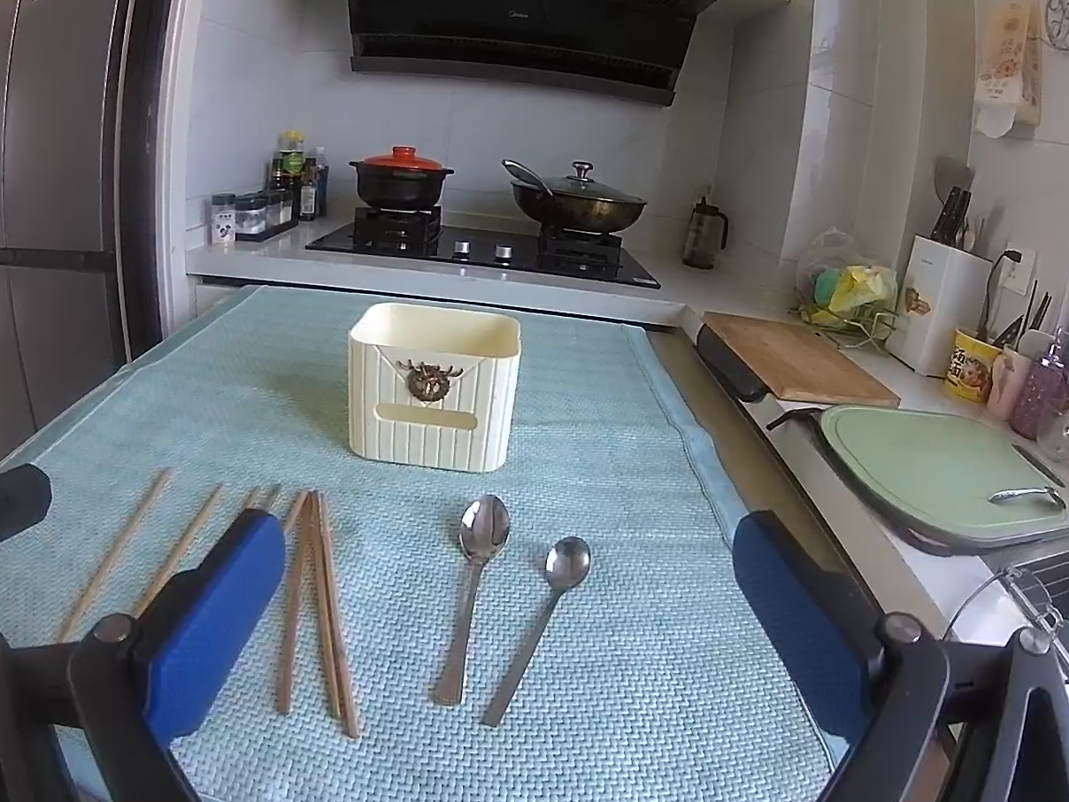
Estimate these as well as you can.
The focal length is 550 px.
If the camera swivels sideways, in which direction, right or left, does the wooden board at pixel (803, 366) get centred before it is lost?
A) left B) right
B)
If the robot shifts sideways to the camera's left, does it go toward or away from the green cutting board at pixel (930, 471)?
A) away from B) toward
A)
